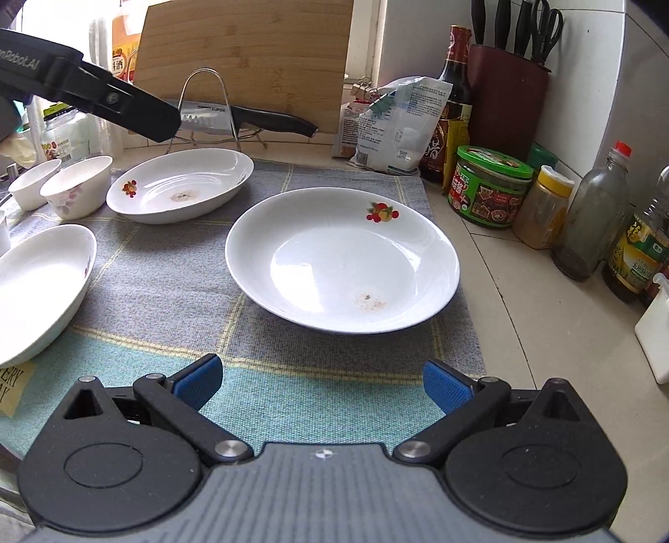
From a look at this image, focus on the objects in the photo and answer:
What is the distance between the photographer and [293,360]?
0.193m

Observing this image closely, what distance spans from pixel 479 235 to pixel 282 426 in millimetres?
298

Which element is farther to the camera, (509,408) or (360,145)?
(360,145)

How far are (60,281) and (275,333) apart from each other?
22.1cm

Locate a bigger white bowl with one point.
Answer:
(40, 288)

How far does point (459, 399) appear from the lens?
9.7cm

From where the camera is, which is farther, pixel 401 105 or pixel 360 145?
pixel 360 145

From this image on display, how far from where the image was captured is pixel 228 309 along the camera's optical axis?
0.722 feet

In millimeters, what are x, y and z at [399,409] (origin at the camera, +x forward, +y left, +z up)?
(171, -45, -73)

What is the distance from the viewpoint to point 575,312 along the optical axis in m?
0.246

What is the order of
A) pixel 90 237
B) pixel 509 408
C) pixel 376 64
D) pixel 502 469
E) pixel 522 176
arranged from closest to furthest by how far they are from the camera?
1. pixel 502 469
2. pixel 509 408
3. pixel 90 237
4. pixel 522 176
5. pixel 376 64

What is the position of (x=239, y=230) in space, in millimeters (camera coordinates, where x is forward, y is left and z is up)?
(242, 68, 45)

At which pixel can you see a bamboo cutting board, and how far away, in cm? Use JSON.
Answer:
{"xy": [251, 54], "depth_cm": 35.5}

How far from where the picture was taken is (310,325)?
17.2 cm

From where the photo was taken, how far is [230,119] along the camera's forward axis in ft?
1.266

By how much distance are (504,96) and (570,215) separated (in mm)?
195

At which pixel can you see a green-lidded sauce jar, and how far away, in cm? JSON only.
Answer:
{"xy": [491, 185], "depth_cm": 30.7}

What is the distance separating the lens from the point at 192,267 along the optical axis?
0.250 m

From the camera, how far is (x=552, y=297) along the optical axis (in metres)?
0.259

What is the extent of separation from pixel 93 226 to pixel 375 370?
35.1cm
